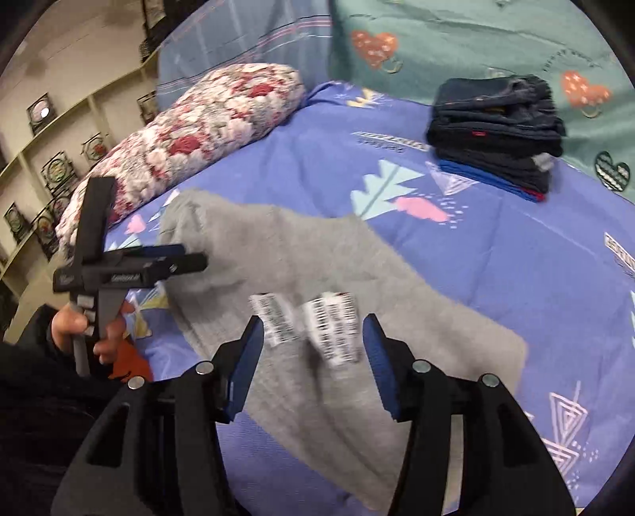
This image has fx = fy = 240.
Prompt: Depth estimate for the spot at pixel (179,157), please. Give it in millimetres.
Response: 493 mm

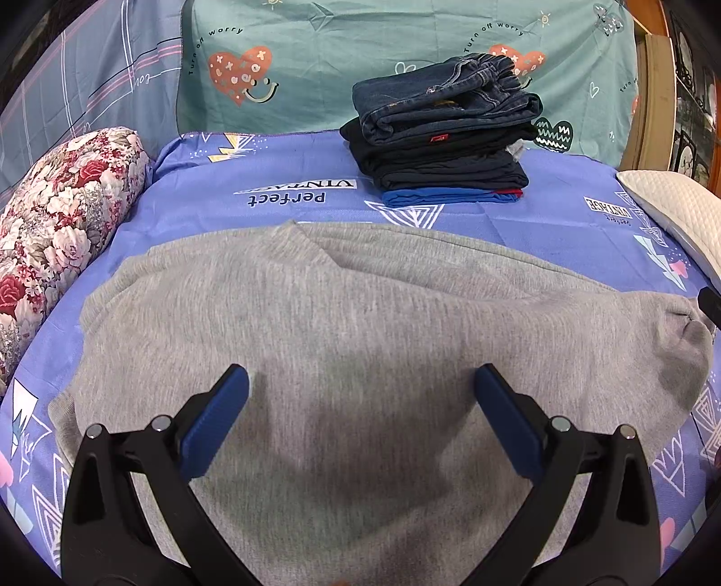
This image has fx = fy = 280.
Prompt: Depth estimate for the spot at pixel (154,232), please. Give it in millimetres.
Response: 326 mm

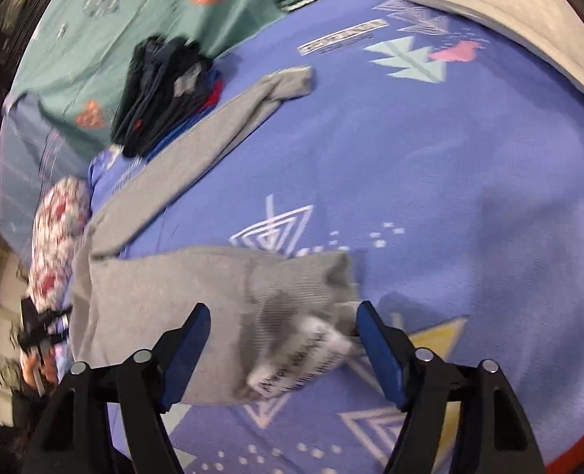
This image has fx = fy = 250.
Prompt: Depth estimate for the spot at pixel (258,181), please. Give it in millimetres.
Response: 262 mm

